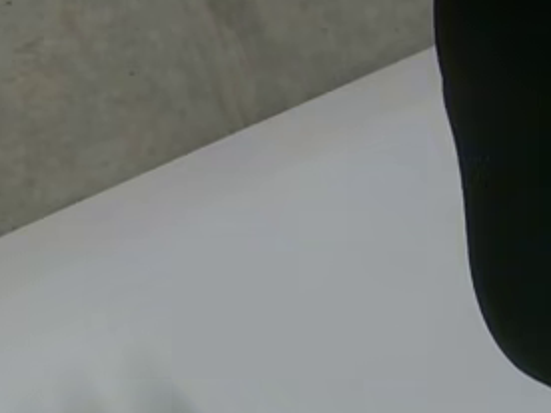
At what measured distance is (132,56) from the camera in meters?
0.691

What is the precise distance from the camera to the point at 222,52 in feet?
2.374

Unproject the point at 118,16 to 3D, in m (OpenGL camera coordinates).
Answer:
(-0.138, 0.166, -0.680)

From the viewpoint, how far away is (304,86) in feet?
2.497

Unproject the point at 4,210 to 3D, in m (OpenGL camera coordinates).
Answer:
(-0.239, -0.003, -0.669)

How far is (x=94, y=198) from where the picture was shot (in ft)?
2.239

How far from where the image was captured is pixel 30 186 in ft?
2.215

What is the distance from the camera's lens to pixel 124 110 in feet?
2.285

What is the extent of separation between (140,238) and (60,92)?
0.685 feet

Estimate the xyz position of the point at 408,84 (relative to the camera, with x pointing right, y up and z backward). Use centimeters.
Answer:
(11.2, 10.5, -69.9)

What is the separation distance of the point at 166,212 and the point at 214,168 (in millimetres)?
88

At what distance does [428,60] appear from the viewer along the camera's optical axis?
75.5 cm

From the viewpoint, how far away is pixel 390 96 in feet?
2.232

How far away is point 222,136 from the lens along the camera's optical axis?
29.07 inches
